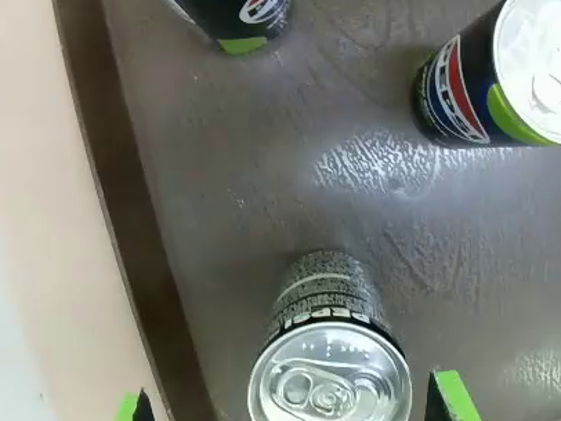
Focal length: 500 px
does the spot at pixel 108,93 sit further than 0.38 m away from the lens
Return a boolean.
false

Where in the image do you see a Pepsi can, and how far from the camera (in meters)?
329,374, 0.147 m

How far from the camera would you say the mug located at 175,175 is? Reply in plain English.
I can't tell, because I don't see any mug.

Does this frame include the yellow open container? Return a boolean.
false

